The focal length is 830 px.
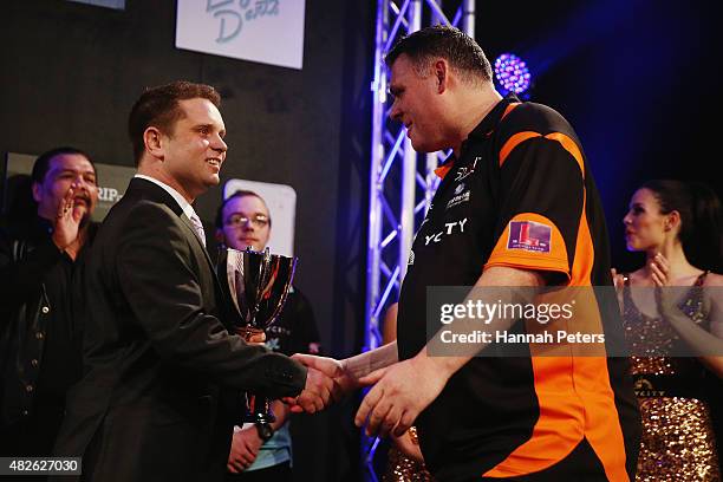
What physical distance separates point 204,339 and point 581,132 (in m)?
4.12

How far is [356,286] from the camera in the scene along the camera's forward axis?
18.1ft

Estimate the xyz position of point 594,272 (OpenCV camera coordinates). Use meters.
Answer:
(0.53, 0.07, 1.88)

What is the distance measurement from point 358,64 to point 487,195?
3838 millimetres

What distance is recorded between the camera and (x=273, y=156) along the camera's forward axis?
5.35 metres

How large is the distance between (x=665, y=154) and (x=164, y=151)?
3731 millimetres

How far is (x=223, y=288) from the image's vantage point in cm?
275

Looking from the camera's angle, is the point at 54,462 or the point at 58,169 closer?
the point at 54,462

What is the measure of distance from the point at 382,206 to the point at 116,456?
125 inches

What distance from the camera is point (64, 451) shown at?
8.03ft

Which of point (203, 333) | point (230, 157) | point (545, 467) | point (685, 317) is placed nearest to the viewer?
point (545, 467)

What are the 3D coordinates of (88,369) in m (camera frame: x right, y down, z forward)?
(-0.85, 0.40, 2.59)

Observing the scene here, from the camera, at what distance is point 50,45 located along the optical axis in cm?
479

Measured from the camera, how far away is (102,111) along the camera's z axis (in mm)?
4887

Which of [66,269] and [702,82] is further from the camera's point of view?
[702,82]

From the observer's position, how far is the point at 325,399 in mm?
2658

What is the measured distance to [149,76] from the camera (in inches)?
197

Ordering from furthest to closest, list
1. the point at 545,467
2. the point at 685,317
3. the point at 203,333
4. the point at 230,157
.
the point at 230,157 → the point at 685,317 → the point at 203,333 → the point at 545,467

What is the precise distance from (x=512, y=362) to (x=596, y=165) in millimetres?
4280

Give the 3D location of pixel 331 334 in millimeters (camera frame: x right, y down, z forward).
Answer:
(-196, 613, 5414)

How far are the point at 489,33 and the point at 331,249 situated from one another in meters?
1.99

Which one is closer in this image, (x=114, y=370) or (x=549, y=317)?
(x=549, y=317)

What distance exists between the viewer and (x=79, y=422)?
245 centimetres
